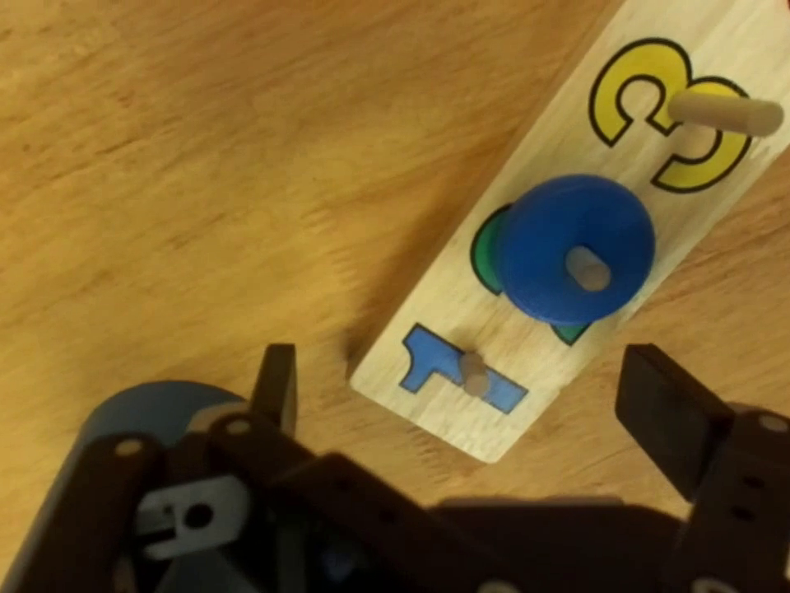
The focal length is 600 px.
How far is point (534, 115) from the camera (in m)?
0.15
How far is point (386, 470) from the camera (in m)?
0.20
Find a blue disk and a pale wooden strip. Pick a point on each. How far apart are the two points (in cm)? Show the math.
Blue disk: at (543, 248), depth ≈ 14.3 cm
Pale wooden strip: at (513, 338), depth ≈ 16.9 cm
Gap in the image plane ≈ 2.3 cm
Depth gap = 16.9 - 14.3 = 2.6 cm
Distance = √(gap in the image plane² + depth gap²) = √(2.3² + 2.6²) = 3.5 cm
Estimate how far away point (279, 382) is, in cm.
13.4
